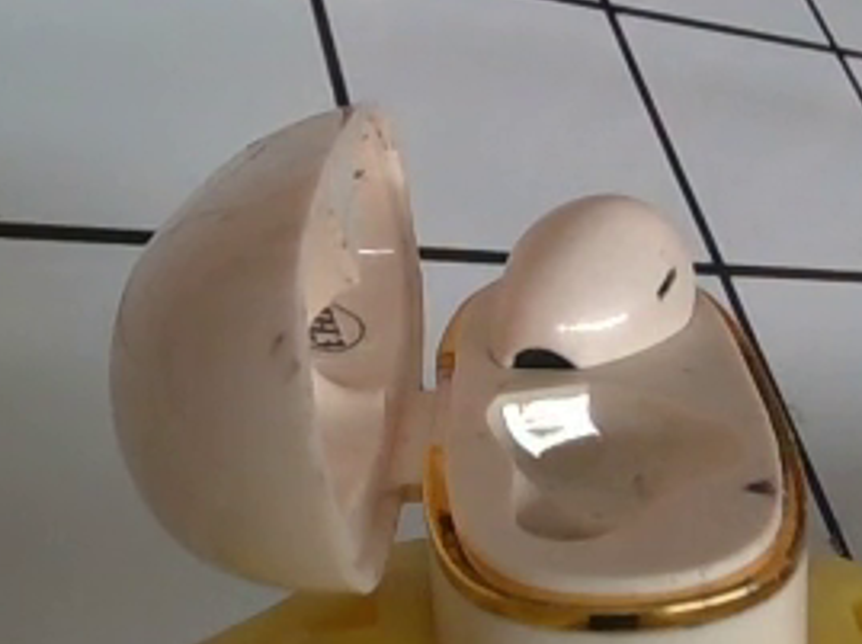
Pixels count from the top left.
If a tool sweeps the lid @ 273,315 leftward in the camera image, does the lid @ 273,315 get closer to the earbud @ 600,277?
No
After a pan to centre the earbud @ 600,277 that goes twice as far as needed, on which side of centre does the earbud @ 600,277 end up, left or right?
Left
